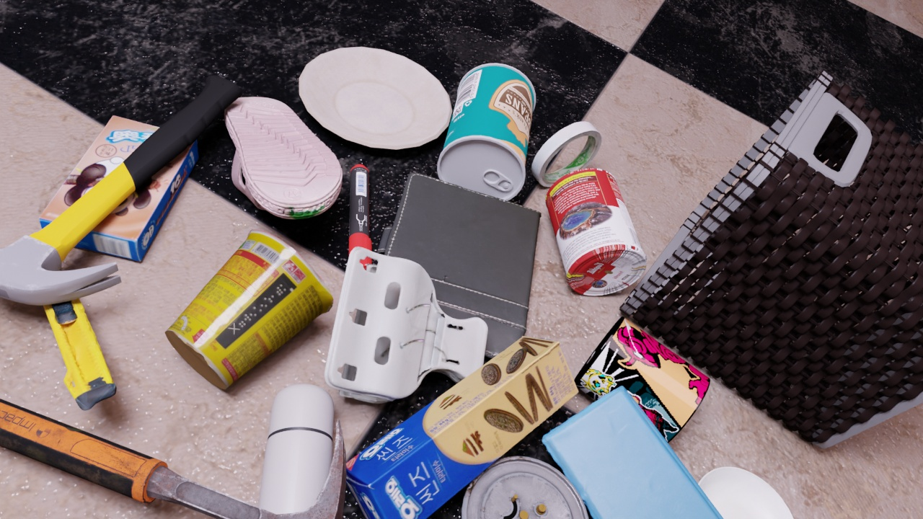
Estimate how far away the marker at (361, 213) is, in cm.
70.7
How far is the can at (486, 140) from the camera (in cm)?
78.7
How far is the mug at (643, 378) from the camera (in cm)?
64.9
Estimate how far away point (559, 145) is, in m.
0.796
